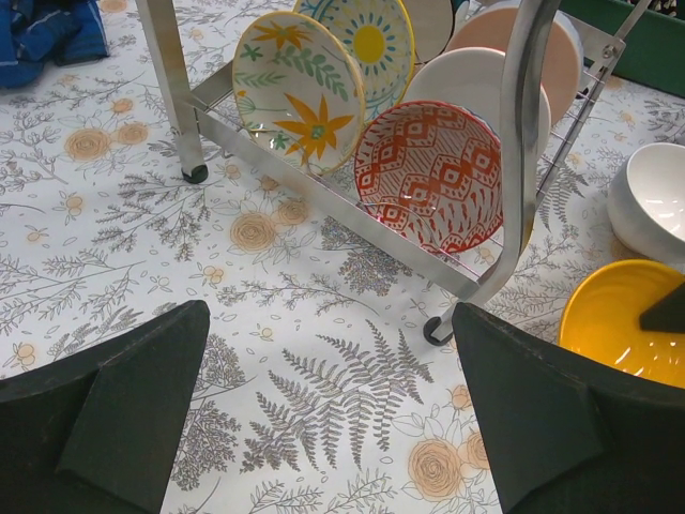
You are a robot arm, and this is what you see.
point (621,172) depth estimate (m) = 0.38
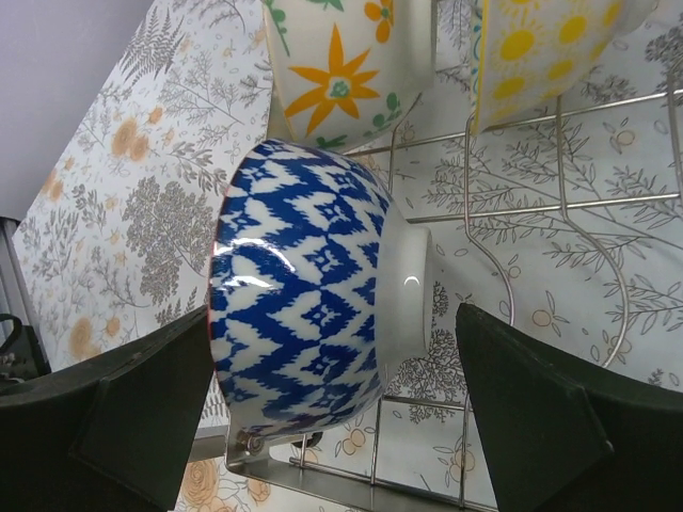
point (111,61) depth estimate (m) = 0.55
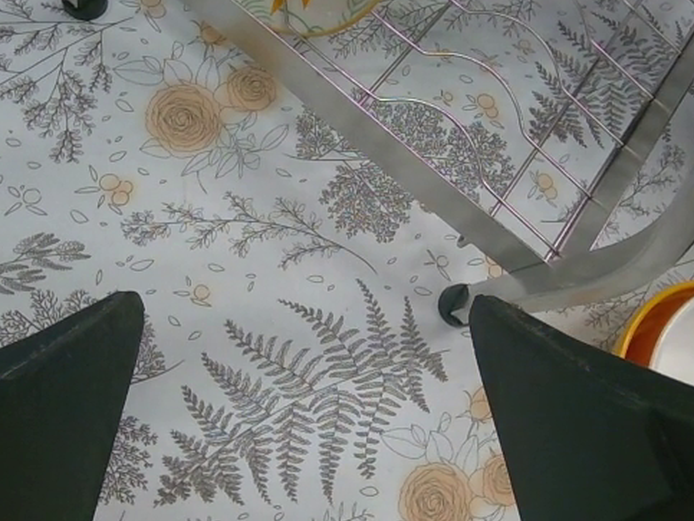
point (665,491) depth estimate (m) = 0.07
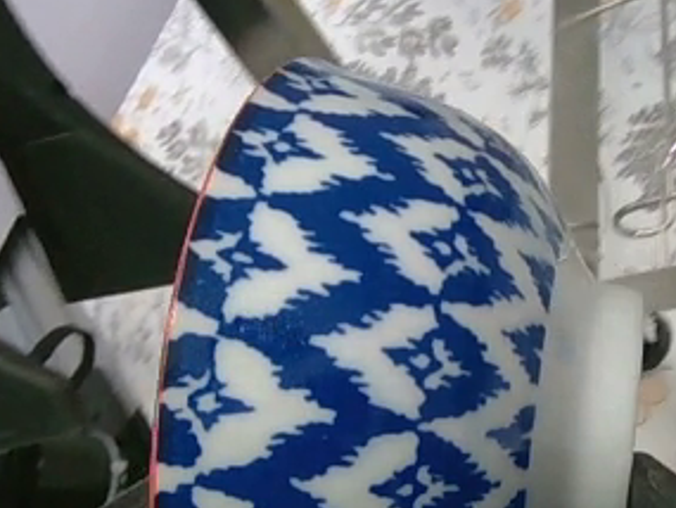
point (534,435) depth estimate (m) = 0.12
